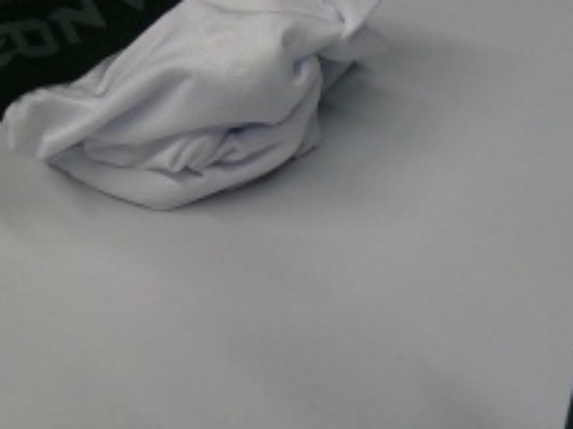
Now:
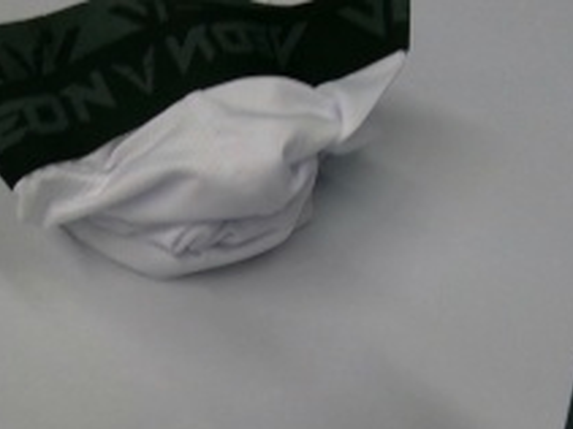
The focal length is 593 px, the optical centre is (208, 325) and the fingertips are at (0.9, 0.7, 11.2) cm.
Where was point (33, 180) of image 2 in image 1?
[23, 104]
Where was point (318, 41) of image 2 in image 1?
out of view
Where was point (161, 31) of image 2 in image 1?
out of view
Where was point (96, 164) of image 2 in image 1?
[89, 87]
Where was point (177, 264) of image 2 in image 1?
[179, 189]
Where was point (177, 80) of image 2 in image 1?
out of view
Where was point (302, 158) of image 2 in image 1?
[304, 55]
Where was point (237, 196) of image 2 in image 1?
[237, 93]
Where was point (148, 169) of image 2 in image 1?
[141, 76]
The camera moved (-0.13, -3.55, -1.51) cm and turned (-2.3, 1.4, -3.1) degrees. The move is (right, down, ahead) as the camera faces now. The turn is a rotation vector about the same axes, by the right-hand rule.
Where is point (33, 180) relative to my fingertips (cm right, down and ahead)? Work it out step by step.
Match in image 1: (23, 104)
Lens distortion: small
Without the rotation = (23, 104) rotated by (2.3, -1.4, 3.1) degrees = (17, 64)
Shift in y = 64 - 180 = -116 px
Pixels from centre = 64 - 325 = -261 px
Depth = (focal length * move down - pixels from centre * move ahead) / shift = (593 * (-3.55) - (-261) * (-1.51)) / (-116) = (-2105.15 - 394.11) / (-116) = -2499.26 / (-116) = 21.5 cm
Right of the camera = (x - centre x) * depth / focal length = (33 - 208) * 21.5 / 593 = -6.3 cm
Down from the camera = (y - centre y) * depth / focal length = (180 - 325) * 21.5 / 593 = -5.3 cm
From the fingertips = (right, down, depth) - fingertips = (-6.3, -5.3, 21.5) - (0.9, 0.7, 11.2) = (-7.2, -6.0, 10.3) cm
Between the fingers? no
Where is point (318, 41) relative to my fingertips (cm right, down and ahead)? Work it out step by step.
Match in image 1: out of view, so can't triangulate
Estimated depth: about 24.5 cm
Right of the camera = (x - centre x) * depth / focal length = (318 - 208) * 24.5 / 593 = 4.5 cm
Down from the camera = (y - centre y) * depth / focal length = (41 - 325) * 24.5 / 593 = -11.7 cm
From the fingertips = (right, down, depth) - fingertips = (4.5, -11.7, 24.5) - (0.9, 0.7, 11.2) = (3.6, -12.4, 13.3) cm
Between the fingers? no
